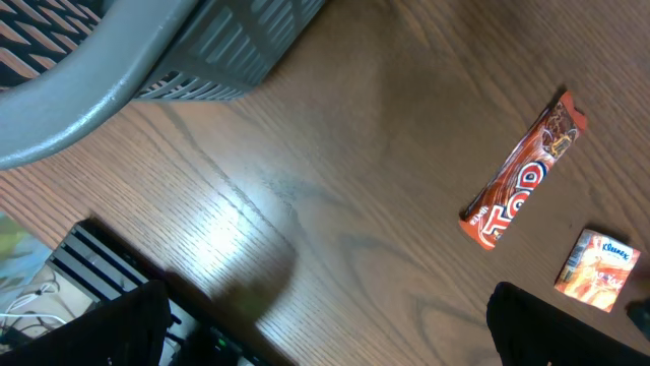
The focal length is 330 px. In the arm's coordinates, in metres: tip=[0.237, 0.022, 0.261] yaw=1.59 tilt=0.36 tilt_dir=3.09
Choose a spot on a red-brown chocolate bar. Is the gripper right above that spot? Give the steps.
Red-brown chocolate bar: pixel (559, 127)
Spot straight below the gripper: (320, 189)
Gap right in the picture ≈ 0.254 m
Gap up in the picture ≈ 0.071 m
Picture right, in the arm's axes = (cos(yaw), sin(yaw)) = (cos(1.59), sin(1.59)) = (-0.019, 1.000)
Picture up, in the arm's axes = (-sin(yaw), cos(yaw)) = (-1.000, -0.019)
Move = gap right · picture right + gap up · picture up = 0.254 · (-0.019, 1.000) + 0.071 · (-1.000, -0.019) = (-0.076, 0.253) m
New position = tip + move = (0.237, 0.022) + (-0.076, 0.253) = (0.161, 0.275) m
Distance to move = √((-0.076)² + 0.253²) = 0.264 m
Lined up (within 0.02 m)? 0.264 ≥ 0.02, so no
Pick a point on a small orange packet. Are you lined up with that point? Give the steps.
Small orange packet: pixel (601, 262)
Spot straight below the gripper: (320, 189)
Gap right in the picture ≈ 0.305 m
Gap up in the picture ≈ -0.074 m
Picture right, in the arm's axes = (cos(yaw), sin(yaw)) = (cos(1.59), sin(1.59)) = (-0.019, 1.000)
Picture up, in the arm's axes = (-sin(yaw), cos(yaw)) = (-1.000, -0.019)
Move = gap right · picture right + gap up · picture up = 0.305 · (-0.019, 1.000) + (-0.074) · (-1.000, -0.019) = (0.068, 0.306) m
New position = tip + move = (0.237, 0.022) + (0.068, 0.306) = (0.305, 0.328) m
Distance to move = √(0.068² + 0.306²) = 0.313 m
Lined up (within 0.02 m)? 0.313 ≥ 0.02, so no
